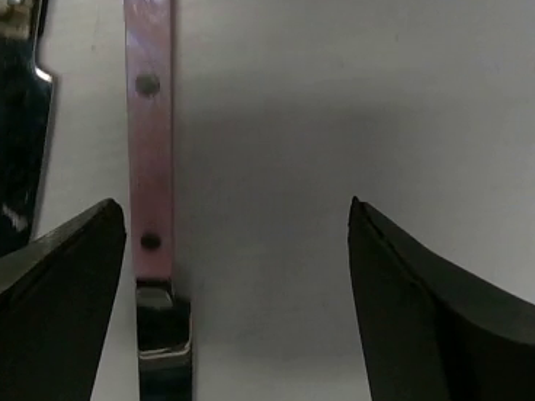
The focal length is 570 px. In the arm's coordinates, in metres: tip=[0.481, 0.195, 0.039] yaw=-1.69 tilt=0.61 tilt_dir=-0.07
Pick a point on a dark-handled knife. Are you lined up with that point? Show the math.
Dark-handled knife: at (18, 114)
Where the gripper would land if it went straight down: (240, 189)
Offset right in the picture ~ -0.062 m
Offset up in the picture ~ 0.024 m
Picture right, in the arm's axes = (cos(yaw), sin(yaw)) = (cos(-1.69), sin(-1.69)) = (-0.119, -0.993)
Picture up, in the arm's axes = (-sin(yaw), cos(yaw)) = (0.993, -0.119)
Move = offset right * picture right + offset up * picture up = -0.062 * (-0.119, -0.993) + 0.024 * (0.993, -0.119) = (0.031, 0.059) m
New position = tip + move = (0.481, 0.195) + (0.031, 0.059) = (0.512, 0.254) m
Length of the move = sqrt(0.031**2 + 0.059**2) = 0.067 m
Lined up (within 0.02 m)? 0.067 >= 0.02, so no
